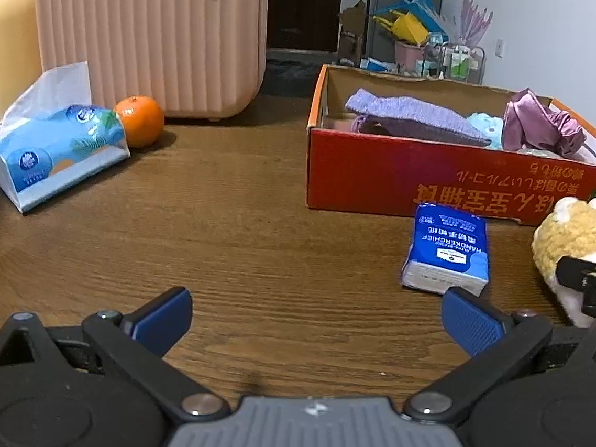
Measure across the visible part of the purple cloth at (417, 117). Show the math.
Actual span ~ 11.6 cm
Edges: (346, 108), (471, 124)
Span in pixels = sqrt((471 - 346)**2 + (124 - 108)**2) = 126 px
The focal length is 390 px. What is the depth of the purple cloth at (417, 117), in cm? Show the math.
Depth = focal length * actual span / span in pixels = 390 * 11.6 / 126 = 35.9 cm
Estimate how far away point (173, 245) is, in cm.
27.2
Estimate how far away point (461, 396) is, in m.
0.06
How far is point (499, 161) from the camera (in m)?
0.28
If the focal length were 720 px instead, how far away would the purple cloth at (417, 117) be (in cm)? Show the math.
Depth = focal length * actual span / span in pixels = 720 * 11.6 / 126 = 66.3 cm
